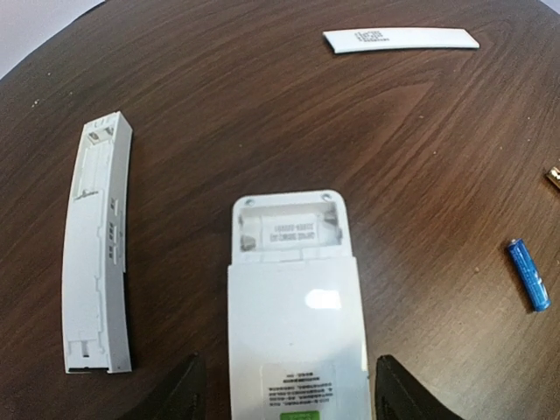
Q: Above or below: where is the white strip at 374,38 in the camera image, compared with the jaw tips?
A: The white strip at 374,38 appears above the jaw tips in the camera image.
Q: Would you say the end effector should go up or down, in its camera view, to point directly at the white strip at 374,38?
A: The gripper, to aim squarely at the white strip at 374,38, must move in the image up.
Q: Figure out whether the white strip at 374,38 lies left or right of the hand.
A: Horizontally, the white strip at 374,38 is offset from the gripper to the right.
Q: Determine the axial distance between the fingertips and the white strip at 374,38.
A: The gripper's remaining advance to be level with the white strip at 374,38 is 180 mm.
